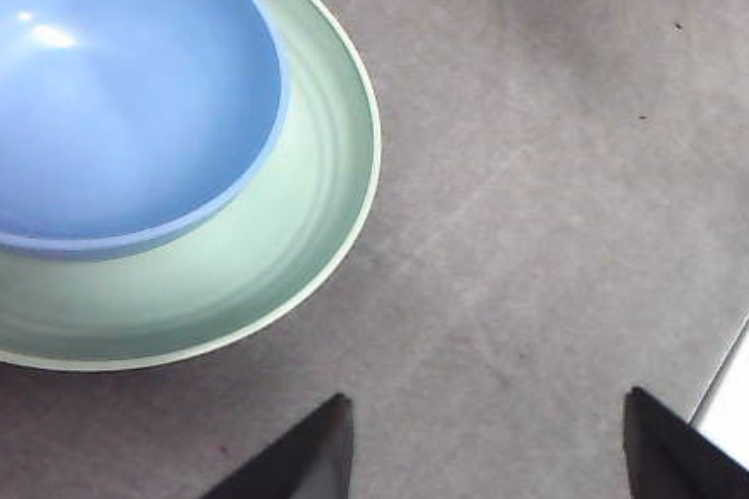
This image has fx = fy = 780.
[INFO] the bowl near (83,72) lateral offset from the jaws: left: 15.0 cm
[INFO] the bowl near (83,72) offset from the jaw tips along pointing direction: 18.4 cm
